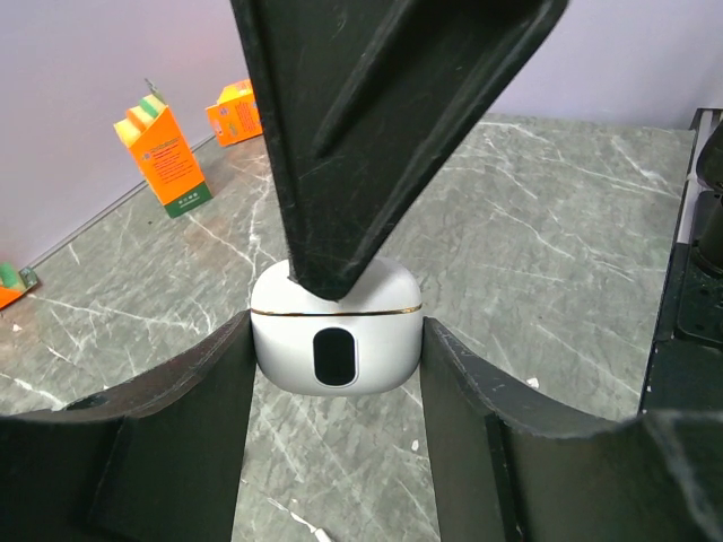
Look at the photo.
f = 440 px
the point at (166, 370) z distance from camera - 0.10 meters
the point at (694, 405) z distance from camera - 0.31 meters
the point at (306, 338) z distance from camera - 0.13 meters
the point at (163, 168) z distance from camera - 0.58 meters
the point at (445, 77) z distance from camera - 0.09 meters
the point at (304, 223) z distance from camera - 0.10 meters
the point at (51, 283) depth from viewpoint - 0.57 meters
